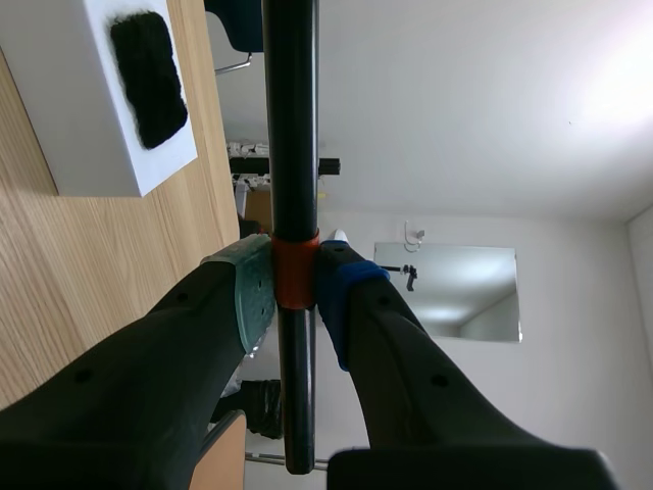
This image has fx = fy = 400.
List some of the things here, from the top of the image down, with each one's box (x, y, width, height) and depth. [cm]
white box: [0, 0, 197, 196]; 27.7 cm
dark blue chair: [204, 0, 59, 75]; 92.5 cm
mirror: [374, 243, 148, 99]; 271.6 cm

